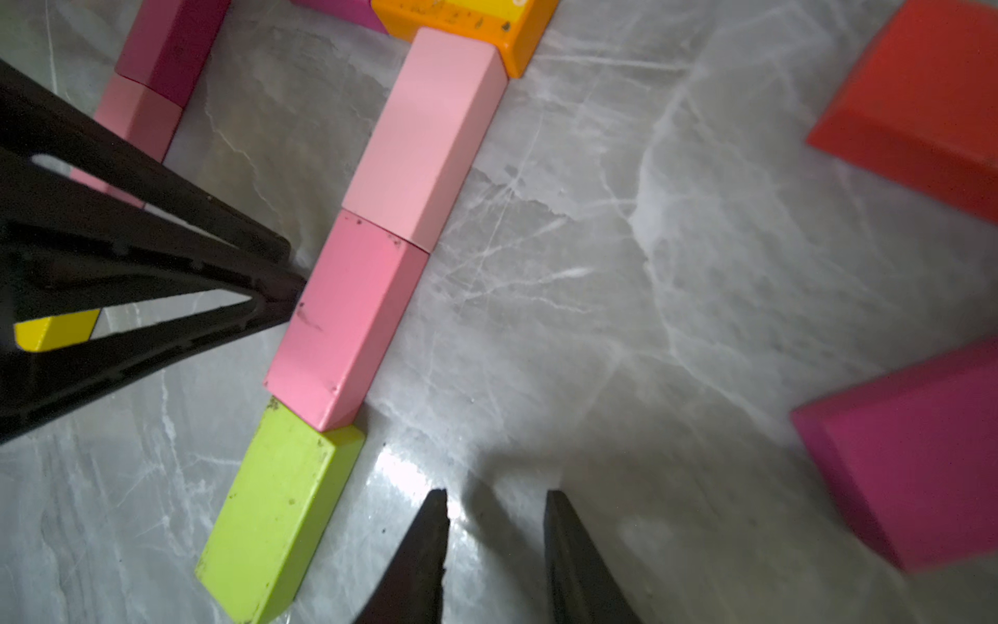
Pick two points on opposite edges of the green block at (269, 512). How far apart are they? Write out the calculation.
Real span ≈ 3.2 cm
Edge pixels: (228, 494), (322, 536)
Apparent span = √((322 − 228)² + (536 − 494)²) = 103 px
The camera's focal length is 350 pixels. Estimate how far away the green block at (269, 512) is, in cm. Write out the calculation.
Distance from the camera = focal length × real span / apparent span = 350 × 3.2 / 103 = 10.9 cm
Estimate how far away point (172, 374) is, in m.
0.15
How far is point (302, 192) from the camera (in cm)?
13.8
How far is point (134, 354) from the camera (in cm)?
9.3
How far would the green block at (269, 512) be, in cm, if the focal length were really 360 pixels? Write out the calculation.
Distance from the camera = focal length × real span / apparent span = 360 × 3.2 / 103 = 11.2 cm
